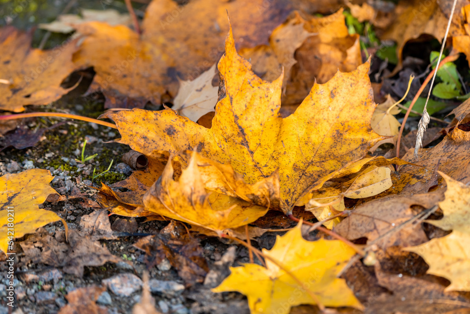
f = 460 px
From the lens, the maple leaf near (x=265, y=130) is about 0.248 meters away.
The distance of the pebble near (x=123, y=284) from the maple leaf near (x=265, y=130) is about 0.105 meters.
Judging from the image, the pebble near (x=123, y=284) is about 0.017 meters long.
